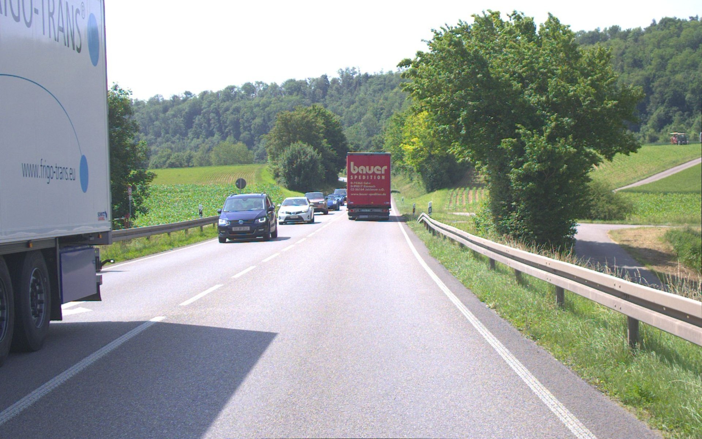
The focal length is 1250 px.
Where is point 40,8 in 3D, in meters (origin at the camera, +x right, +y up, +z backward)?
(-2.97, 1.97, -12.07)

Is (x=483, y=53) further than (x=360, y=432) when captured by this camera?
Yes

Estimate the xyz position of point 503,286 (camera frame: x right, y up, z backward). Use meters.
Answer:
(2.42, -1.11, -19.53)

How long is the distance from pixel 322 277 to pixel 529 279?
5.53 meters

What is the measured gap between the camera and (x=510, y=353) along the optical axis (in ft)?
40.3

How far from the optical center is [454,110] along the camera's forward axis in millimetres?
46156

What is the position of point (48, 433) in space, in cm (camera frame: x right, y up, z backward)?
(-193, -139, -806)

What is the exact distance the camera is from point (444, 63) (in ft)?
183

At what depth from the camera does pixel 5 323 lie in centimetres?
1107

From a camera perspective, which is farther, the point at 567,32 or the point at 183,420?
the point at 567,32

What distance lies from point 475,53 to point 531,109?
10.1 feet

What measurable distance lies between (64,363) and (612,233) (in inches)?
2436

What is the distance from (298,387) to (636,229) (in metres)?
65.2

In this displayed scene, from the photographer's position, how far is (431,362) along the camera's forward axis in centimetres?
1161

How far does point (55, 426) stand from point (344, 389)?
8.41ft

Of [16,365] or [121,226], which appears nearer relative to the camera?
[16,365]

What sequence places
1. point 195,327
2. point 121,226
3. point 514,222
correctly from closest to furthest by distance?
point 195,327, point 121,226, point 514,222

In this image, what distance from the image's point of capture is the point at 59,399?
9.28 m

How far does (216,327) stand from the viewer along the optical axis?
570 inches

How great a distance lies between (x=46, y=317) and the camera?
12314 mm

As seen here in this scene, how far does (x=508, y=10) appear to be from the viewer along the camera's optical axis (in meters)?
55.2

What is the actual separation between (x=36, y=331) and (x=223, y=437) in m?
4.60

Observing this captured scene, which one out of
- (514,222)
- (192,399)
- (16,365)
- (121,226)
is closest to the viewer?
(192,399)
